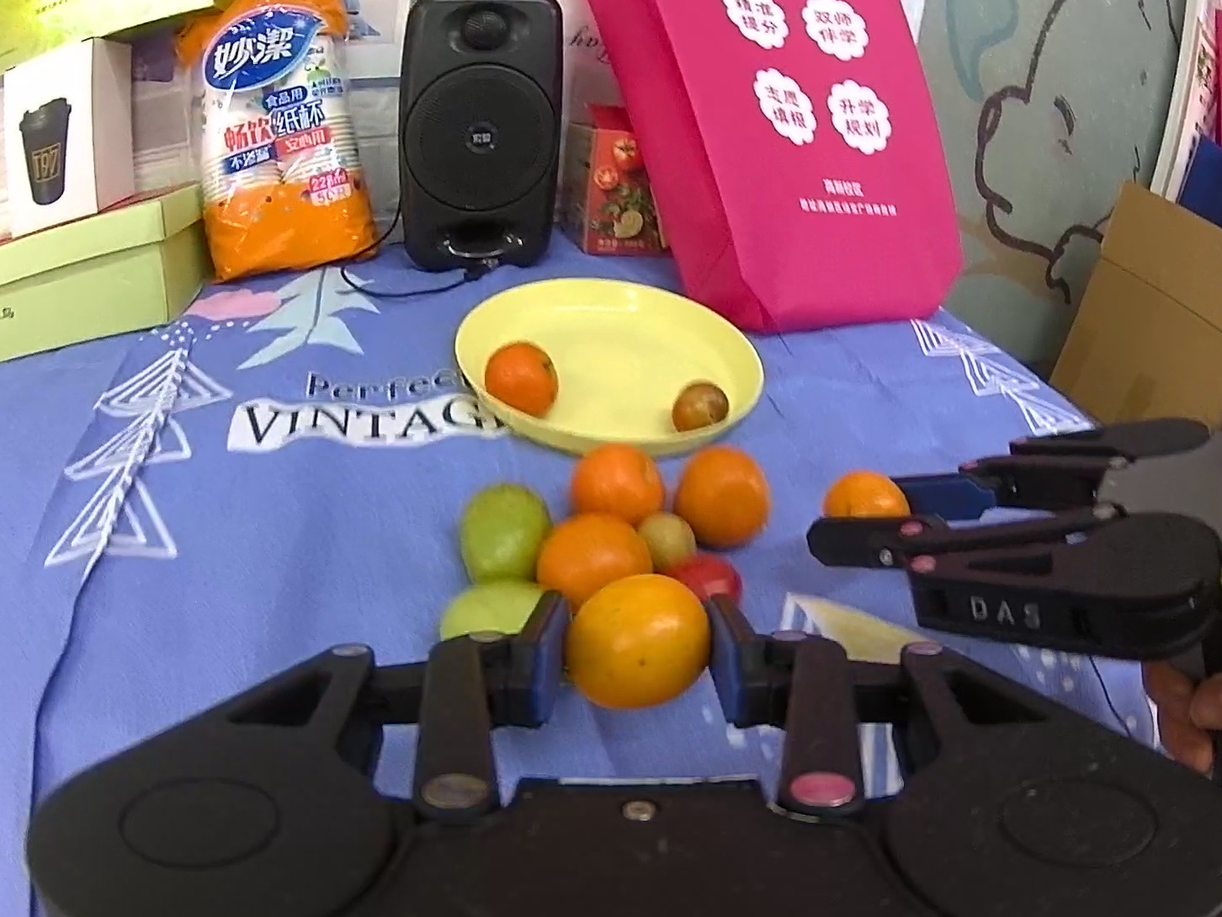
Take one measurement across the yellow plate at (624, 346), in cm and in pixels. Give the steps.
Physical span: about 18.3 cm
Edge pixels: (458, 364), (761, 368)
Apparent span = sqrt((761 - 458)^2 + (368 - 364)^2) = 303 px
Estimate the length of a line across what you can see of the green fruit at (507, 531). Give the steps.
Physical span: about 3.4 cm
Edge pixels: (460, 534), (549, 530)
Apparent span = sqrt((549 - 460)^2 + (534 - 530)^2) = 89 px
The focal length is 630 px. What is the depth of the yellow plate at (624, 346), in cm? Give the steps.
Depth = focal length * physical span / apparent span = 630 * 18.3 / 303 = 38.0 cm
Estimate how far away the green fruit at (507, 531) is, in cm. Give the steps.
Depth = focal length * physical span / apparent span = 630 * 3.4 / 89 = 24.1 cm
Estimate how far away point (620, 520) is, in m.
0.23
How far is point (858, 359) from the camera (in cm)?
45.2
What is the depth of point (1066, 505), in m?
0.19
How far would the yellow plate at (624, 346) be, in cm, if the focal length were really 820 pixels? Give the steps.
Depth = focal length * physical span / apparent span = 820 * 18.3 / 303 = 49.5 cm
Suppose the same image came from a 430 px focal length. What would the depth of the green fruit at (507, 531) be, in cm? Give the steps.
Depth = focal length * physical span / apparent span = 430 * 3.4 / 89 = 16.4 cm
